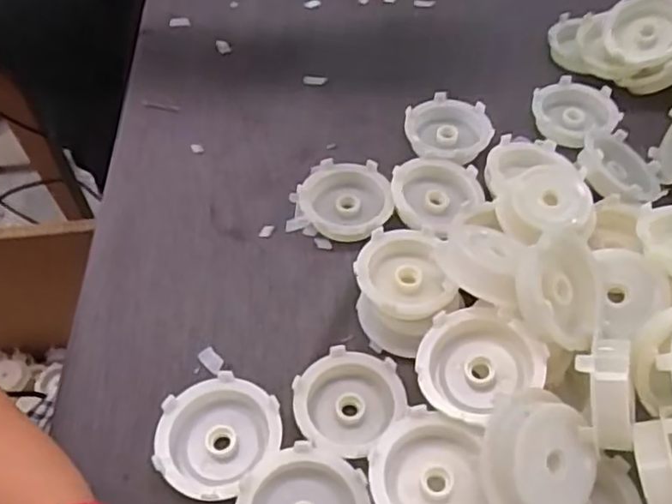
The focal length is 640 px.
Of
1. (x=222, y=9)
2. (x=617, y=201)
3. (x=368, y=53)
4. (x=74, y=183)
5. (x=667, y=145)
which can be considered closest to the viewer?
(x=617, y=201)

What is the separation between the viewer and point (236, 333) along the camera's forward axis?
34.8 centimetres

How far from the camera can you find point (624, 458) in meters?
0.283

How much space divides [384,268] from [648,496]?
0.515ft

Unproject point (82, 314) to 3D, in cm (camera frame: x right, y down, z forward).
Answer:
(-14.0, 3.4, 35.7)

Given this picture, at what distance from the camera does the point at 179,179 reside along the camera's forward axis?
0.418 metres

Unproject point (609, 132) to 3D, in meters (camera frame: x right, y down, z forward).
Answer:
(0.182, -0.079, 0.425)

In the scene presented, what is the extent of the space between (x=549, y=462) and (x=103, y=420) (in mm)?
207

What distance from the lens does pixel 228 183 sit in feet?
1.349

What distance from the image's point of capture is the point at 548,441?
260mm

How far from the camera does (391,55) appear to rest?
0.508m

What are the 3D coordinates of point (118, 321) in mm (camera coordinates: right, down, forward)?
(-119, 38, 355)

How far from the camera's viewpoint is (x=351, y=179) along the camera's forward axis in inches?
16.21

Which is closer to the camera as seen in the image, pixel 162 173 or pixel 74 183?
pixel 162 173

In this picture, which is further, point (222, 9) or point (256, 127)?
point (222, 9)

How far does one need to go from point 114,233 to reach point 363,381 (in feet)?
0.586

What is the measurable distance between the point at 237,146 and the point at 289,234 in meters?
0.085

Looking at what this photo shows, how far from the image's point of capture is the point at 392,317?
0.325m

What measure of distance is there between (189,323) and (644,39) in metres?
0.360

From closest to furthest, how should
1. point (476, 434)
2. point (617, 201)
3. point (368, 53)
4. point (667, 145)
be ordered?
point (476, 434), point (617, 201), point (667, 145), point (368, 53)

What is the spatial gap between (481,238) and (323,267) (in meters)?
0.096

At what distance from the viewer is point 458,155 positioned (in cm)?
41.1

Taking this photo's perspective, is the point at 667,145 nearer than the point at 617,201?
No
